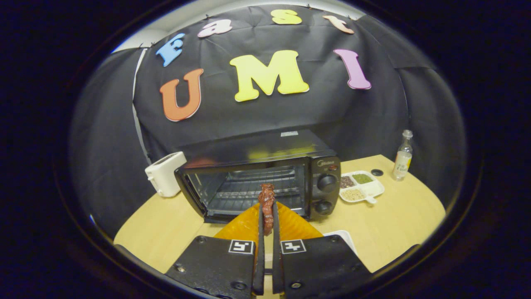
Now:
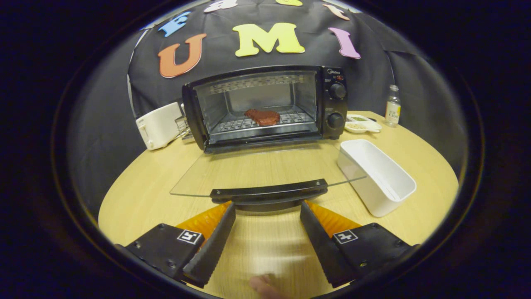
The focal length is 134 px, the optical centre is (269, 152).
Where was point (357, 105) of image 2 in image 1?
[365, 149]
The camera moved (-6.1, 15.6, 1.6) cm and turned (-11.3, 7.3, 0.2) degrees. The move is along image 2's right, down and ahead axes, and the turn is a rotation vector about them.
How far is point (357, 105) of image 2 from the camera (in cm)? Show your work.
Same point in image 1: (365, 149)
Lens distortion: too large to triangulate
Depth by eye ≈ 61.8 cm
